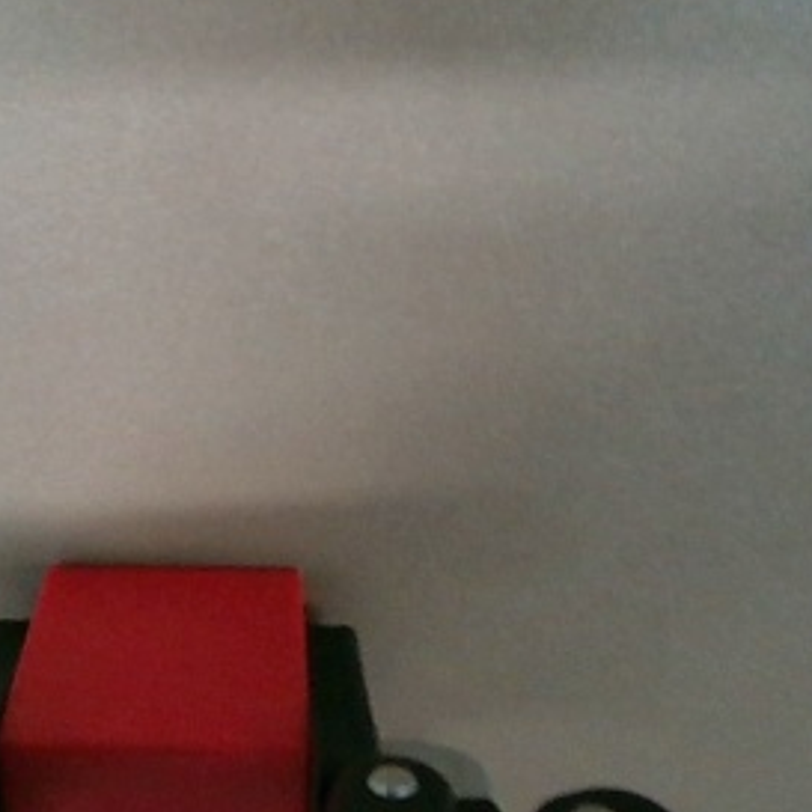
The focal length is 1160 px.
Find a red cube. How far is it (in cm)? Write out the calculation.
Location: (156, 730)
Edges: (1, 766), (307, 771)
Span in pixels = sqrt((307 - 1)**2 + (771 - 766)**2) = 306 px
Actual span ~ 3.3 cm
Depth = focal length * actual span / span in pixels = 1160 * 3.3 / 306 = 12.5 cm
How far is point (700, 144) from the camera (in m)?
0.125
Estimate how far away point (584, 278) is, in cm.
13.0
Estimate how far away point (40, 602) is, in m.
0.143
